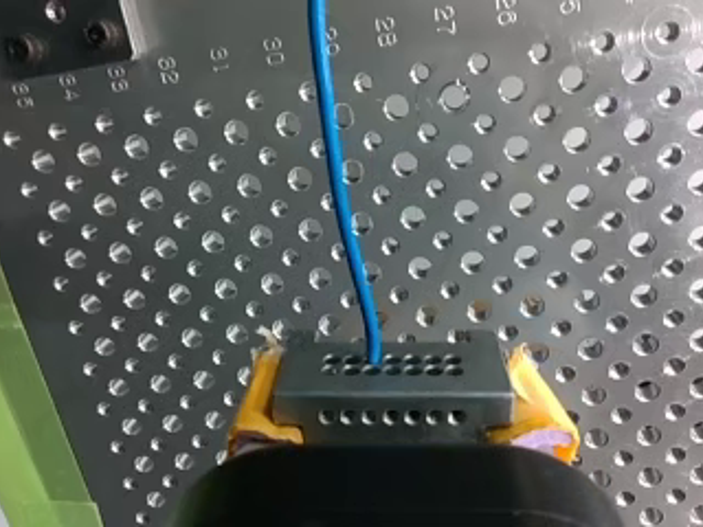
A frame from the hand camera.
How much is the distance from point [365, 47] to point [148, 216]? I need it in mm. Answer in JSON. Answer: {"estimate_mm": 108}
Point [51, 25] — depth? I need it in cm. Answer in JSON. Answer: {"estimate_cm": 24.1}
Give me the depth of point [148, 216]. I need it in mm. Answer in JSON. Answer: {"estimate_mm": 265}
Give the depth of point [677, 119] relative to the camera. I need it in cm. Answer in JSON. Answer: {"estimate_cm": 21.8}
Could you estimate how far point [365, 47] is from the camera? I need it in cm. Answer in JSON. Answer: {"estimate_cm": 22.9}
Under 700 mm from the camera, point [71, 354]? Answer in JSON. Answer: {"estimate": true}
